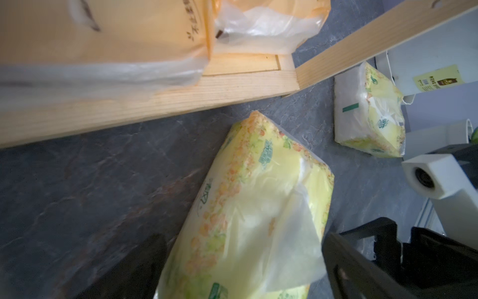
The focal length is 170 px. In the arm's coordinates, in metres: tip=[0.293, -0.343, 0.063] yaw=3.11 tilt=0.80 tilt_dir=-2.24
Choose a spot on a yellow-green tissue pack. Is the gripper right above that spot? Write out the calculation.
Yellow-green tissue pack: at (266, 178)
Where the gripper would land: (241, 242)
Gap right in the image: about 0.016 m
Gap up in the image: about 0.034 m
Image right, in the arm's axes = (cos(yaw), sin(yaw)) = (cos(3.11), sin(3.11)) = (-1.000, 0.032)
Image up, in the arm's axes = (-sin(yaw), cos(yaw)) = (-0.032, -1.000)
Move = gap right * image right + gap up * image up = 0.016 * (-1.000, 0.032) + 0.034 * (-0.032, -1.000) = (-0.017, -0.033) m
Goal = tip + move = (0.293, -0.343) + (-0.017, -0.033) = (0.276, -0.376) m
Distance to move = sqrt((-0.017)^2 + (-0.033)^2) = 0.037 m
Lined up (within 0.02 m)? 0.037 >= 0.02, so no
